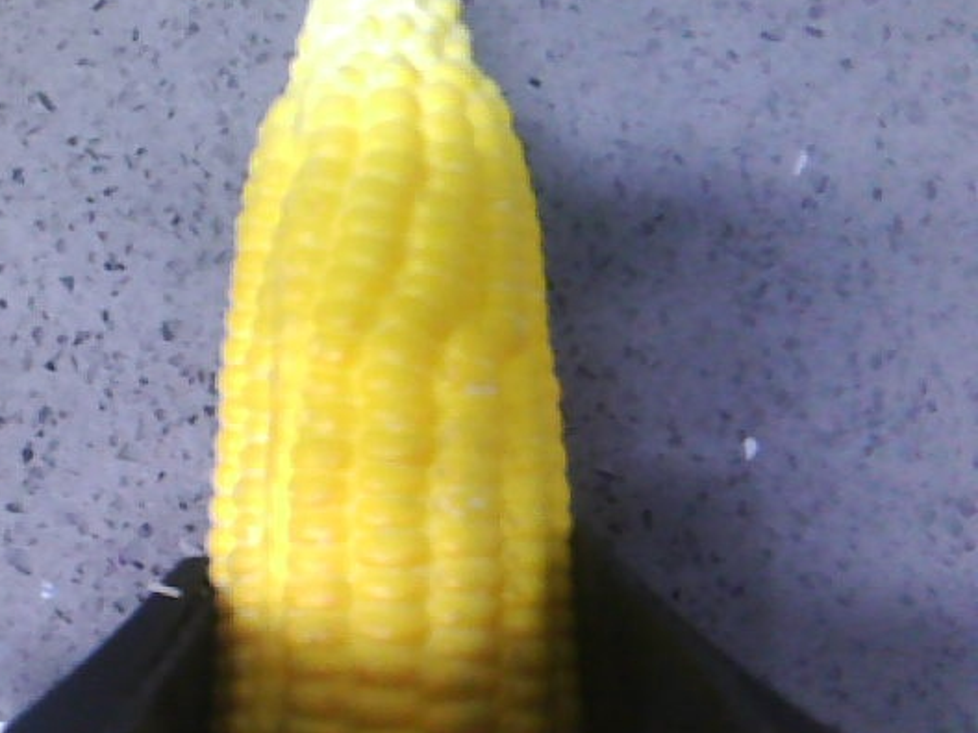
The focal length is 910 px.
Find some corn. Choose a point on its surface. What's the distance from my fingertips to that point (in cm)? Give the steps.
Where the fingertips would meet: at (402, 623), depth ≈ 11.7 cm
Corn: at (399, 695), depth ≈ 9.2 cm
Ahead = object depth − fingertip depth = 9.2 − 11.7 = -2.5 cm
Right of the fingertips ≈ -0.1 cm
Down from the fingertips ≈ 0.1 cm
Straight-line distance = √(ahead² + right² + down²) = √((-2.5)² + (-0.1)² + 0.1²) = 2.5 cm
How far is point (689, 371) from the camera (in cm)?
15.5
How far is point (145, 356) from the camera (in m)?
0.149
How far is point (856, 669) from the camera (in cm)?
14.9
